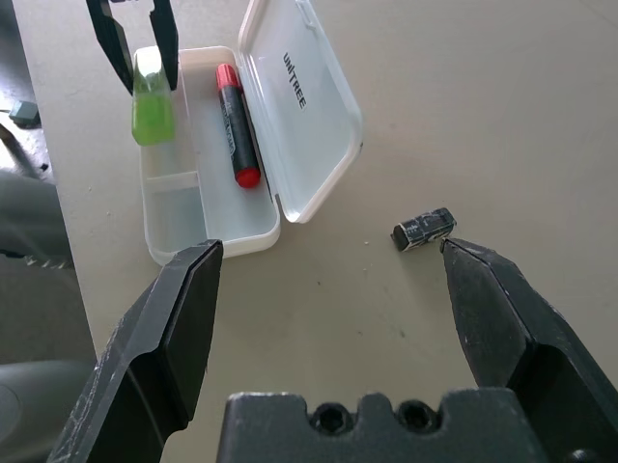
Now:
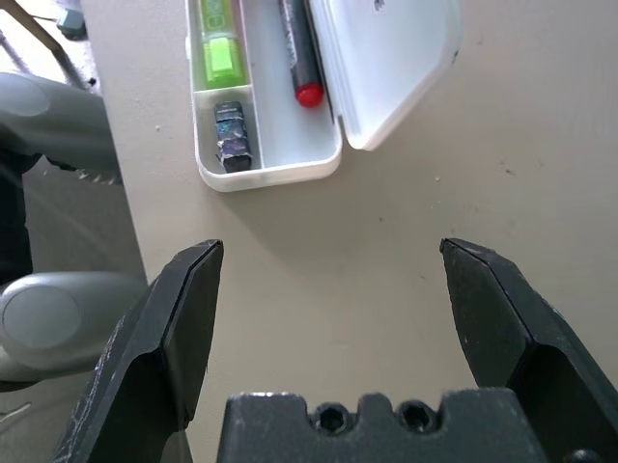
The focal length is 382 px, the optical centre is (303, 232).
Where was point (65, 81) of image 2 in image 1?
[15, 167]
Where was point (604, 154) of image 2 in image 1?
[503, 214]
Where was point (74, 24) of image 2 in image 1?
[28, 114]
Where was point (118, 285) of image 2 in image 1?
[65, 372]
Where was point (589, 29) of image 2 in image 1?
[478, 115]
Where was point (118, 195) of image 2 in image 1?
[68, 278]
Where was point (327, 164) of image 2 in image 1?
[268, 237]
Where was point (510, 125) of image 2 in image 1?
[425, 194]
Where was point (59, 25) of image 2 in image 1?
[12, 116]
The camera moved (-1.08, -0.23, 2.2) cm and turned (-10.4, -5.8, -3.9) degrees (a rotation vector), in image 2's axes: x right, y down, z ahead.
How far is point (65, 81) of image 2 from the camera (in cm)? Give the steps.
Match in image 1: (15, 167)
Lens distortion: small
With the camera's turn undone = (15, 167) rotated by (10.4, 5.8, 3.9) degrees = (66, 81)
Shift in x = 66 − 65 = 1 px, too small to triangulate
Estimated depth ≈ 111.7 cm
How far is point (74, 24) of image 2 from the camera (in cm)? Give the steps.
Match in image 1: (28, 114)
Lens distortion: small
With the camera's turn undone = (28, 114) rotated by (10.4, 5.8, 3.9) degrees = (75, 26)
Shift in y = 26 − 24 = 2 px, too small to triangulate
Estimated depth ≈ 114.2 cm
